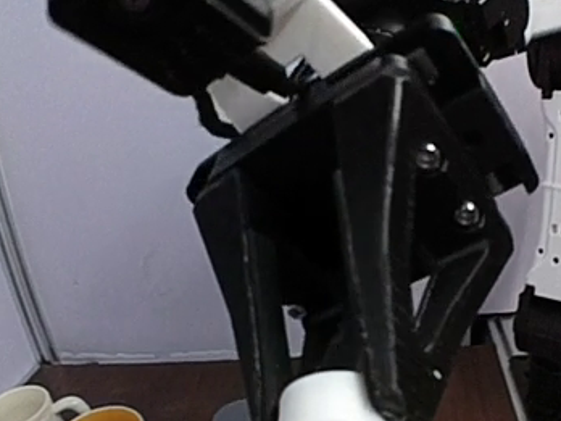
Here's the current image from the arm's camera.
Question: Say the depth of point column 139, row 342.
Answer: 33.1 inches.

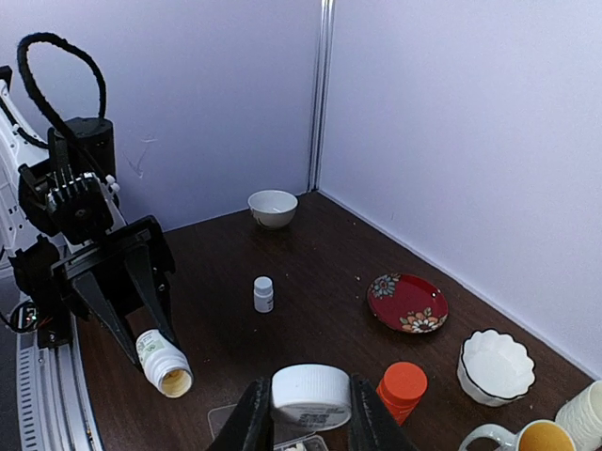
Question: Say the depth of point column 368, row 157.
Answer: 31.5 inches.

